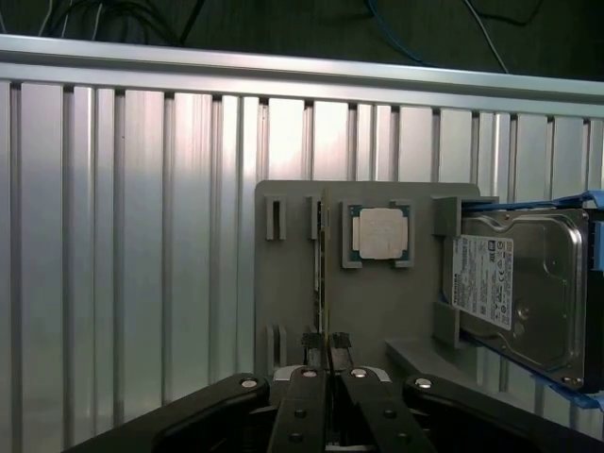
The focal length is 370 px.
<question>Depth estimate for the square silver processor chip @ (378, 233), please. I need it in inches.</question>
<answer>12.5 inches</answer>
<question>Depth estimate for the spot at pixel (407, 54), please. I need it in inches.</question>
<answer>47.9 inches</answer>
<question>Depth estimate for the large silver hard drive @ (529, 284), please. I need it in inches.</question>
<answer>9.0 inches</answer>
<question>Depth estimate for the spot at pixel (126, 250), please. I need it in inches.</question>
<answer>12.3 inches</answer>
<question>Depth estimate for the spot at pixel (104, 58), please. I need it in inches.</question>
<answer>11.9 inches</answer>
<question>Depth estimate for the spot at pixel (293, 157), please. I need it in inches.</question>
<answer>12.9 inches</answer>
